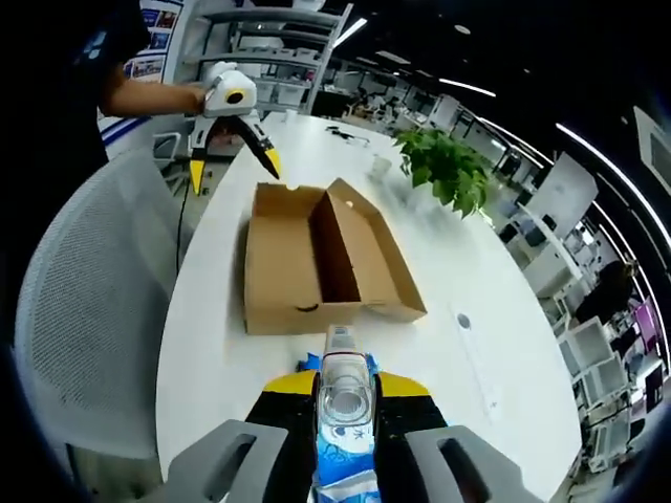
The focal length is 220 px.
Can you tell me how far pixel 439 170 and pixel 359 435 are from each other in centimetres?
66.8

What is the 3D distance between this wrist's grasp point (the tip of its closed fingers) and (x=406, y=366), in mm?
262

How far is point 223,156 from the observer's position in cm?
205.6

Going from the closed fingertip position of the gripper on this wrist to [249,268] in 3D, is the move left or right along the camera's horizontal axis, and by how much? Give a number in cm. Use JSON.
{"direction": "left", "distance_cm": 13.9}

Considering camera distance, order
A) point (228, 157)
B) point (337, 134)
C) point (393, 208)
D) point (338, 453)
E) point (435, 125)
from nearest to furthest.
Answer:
point (338, 453) < point (393, 208) < point (337, 134) < point (228, 157) < point (435, 125)

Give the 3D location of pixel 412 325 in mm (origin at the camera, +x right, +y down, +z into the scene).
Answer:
(130, 110, 408)

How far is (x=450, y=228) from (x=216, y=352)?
31.38 inches

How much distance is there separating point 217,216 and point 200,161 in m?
0.23

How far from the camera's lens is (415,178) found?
571 mm

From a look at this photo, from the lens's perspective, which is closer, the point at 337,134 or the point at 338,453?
the point at 338,453

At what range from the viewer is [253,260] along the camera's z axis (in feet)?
1.26

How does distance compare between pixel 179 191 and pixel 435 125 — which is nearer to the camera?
pixel 179 191

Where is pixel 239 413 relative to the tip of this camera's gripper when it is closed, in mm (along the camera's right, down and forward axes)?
(-150, 134, 93)

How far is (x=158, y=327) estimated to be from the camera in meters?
0.26

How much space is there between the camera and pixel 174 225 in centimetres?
32.5

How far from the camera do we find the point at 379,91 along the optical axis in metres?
4.58

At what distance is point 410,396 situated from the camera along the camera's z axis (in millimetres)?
80

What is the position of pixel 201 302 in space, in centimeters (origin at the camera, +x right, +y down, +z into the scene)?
(-23.2, 5.4, 30.1)

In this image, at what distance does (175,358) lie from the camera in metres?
0.23

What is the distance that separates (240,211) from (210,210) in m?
0.08

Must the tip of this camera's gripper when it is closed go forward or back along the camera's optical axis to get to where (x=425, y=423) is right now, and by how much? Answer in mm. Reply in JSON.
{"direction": "back", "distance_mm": 69}

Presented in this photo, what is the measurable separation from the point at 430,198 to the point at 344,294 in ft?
1.73

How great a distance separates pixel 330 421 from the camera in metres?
0.09

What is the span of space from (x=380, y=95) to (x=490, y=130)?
3.09m

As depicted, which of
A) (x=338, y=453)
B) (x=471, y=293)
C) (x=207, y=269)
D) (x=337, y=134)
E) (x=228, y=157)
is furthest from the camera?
(x=228, y=157)

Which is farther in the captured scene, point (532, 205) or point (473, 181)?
point (532, 205)

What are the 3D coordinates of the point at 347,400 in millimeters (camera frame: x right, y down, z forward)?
(1, 62, 91)
